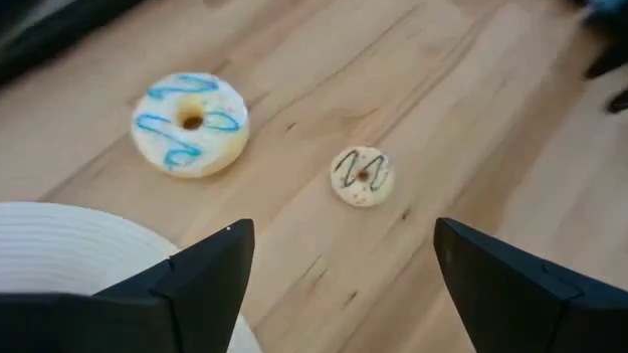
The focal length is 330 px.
distance from camera to the spot at pixel (138, 55)?
Answer: The camera is 11.0 inches from the spot at pixel (138, 55).
distance from camera to the spot at pixel (602, 230)?
Answer: The camera is 10.5 inches from the spot at pixel (602, 230).
distance from camera to the spot at pixel (146, 281)?
Answer: The camera is 2.5 inches from the spot at pixel (146, 281).
distance from camera to the spot at pixel (604, 159)?
Answer: The camera is 11.4 inches from the spot at pixel (604, 159).
